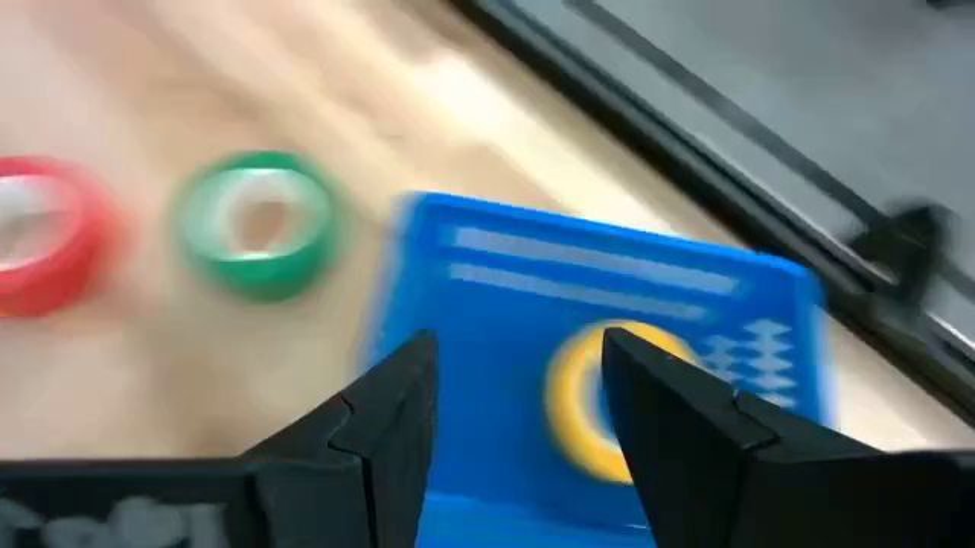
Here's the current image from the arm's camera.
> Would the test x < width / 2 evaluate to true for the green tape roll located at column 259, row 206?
Yes.
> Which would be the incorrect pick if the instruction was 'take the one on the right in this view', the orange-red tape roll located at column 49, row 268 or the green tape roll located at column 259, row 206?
The orange-red tape roll.
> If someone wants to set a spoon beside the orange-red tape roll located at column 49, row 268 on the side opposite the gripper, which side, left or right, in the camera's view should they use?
Left.
